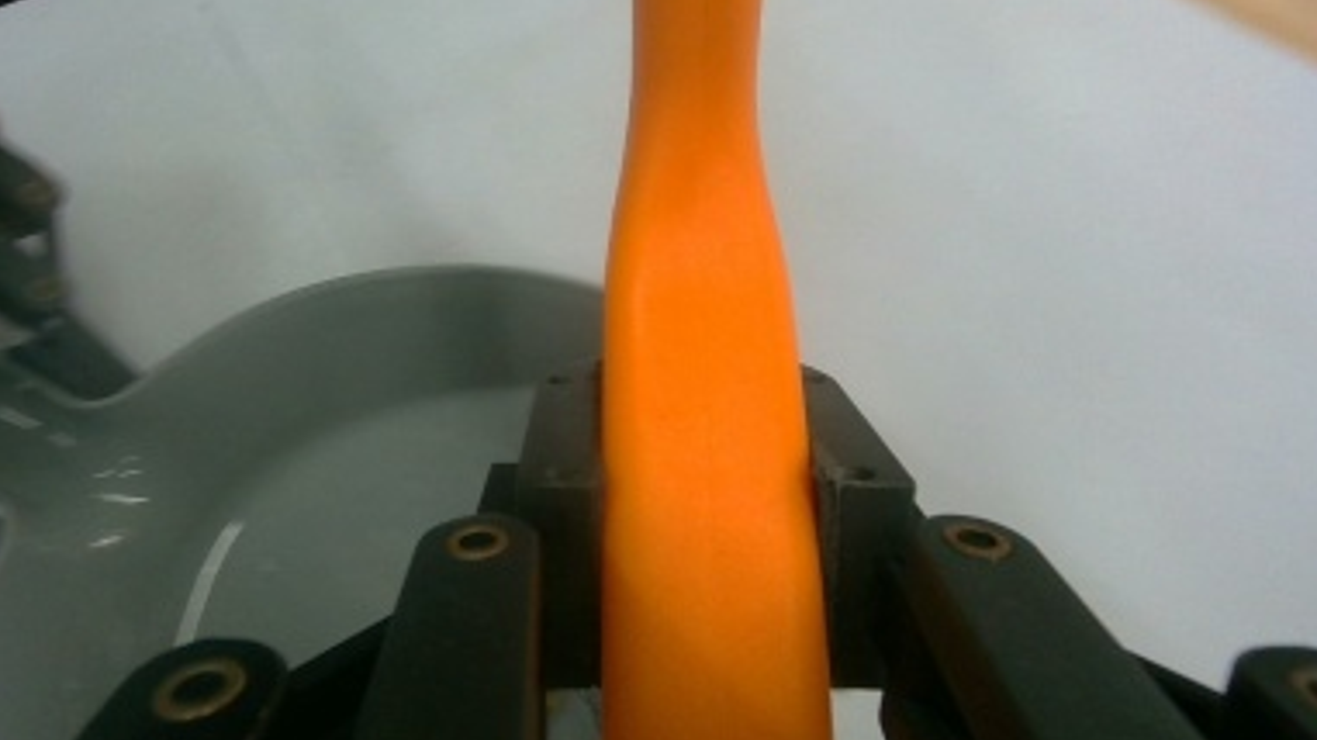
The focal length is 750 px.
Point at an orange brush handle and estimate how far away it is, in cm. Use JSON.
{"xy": [713, 669], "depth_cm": 7.3}
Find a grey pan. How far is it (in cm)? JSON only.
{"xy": [216, 503], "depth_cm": 19.4}
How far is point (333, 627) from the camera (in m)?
0.177
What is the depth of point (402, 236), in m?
0.237
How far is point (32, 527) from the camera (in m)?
0.165
